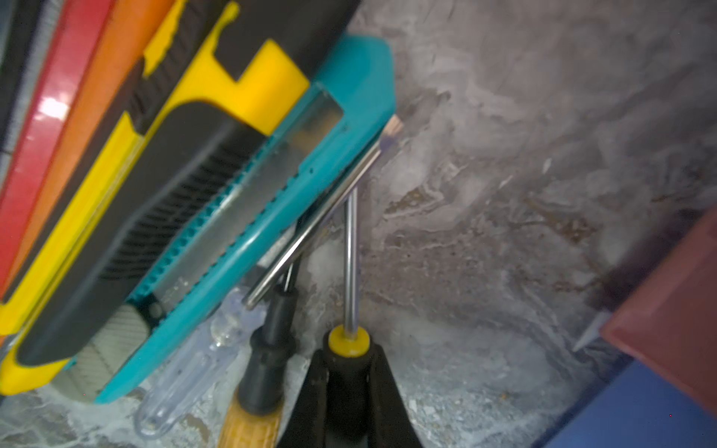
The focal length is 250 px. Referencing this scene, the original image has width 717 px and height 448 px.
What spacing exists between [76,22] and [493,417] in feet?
0.60

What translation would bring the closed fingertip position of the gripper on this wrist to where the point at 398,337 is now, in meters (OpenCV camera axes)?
(0.023, -0.008, 0.001)

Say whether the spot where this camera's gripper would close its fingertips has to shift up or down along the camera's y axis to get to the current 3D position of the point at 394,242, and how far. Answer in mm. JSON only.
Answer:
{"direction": "up", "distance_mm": 43}

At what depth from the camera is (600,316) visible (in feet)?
0.29

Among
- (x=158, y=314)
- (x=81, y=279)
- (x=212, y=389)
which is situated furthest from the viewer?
(x=212, y=389)

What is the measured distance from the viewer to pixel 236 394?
0.09 meters

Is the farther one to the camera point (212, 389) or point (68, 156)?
point (212, 389)

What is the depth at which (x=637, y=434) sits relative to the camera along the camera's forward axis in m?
0.08

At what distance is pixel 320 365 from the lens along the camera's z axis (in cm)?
8.3

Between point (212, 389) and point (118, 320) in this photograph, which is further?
point (212, 389)

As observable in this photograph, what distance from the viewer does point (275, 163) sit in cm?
6.6

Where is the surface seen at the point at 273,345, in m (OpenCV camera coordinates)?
(-0.023, 0.040, 0.086)

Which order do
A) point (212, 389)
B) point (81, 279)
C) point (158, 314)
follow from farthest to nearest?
point (212, 389) → point (158, 314) → point (81, 279)

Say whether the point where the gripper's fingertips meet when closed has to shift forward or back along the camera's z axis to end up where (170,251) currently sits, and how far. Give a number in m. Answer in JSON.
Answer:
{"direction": "back", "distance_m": 0.018}

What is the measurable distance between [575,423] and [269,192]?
140 millimetres

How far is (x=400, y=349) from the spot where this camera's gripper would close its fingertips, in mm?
25

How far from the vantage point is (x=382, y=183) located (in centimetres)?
7.9

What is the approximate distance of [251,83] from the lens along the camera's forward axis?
0.05 m

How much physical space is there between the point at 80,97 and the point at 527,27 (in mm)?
121

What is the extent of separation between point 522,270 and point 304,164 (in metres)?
0.08

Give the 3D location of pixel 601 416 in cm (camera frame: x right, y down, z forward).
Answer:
(9.4, 6.7, 9.0)

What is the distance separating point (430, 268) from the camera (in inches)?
3.41

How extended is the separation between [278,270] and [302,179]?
30 mm

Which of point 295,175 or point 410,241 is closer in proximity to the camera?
point 295,175

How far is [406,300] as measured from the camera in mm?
91

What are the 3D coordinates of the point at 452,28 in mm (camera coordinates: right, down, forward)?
(30, -48, 67)

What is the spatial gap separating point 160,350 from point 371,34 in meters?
0.11
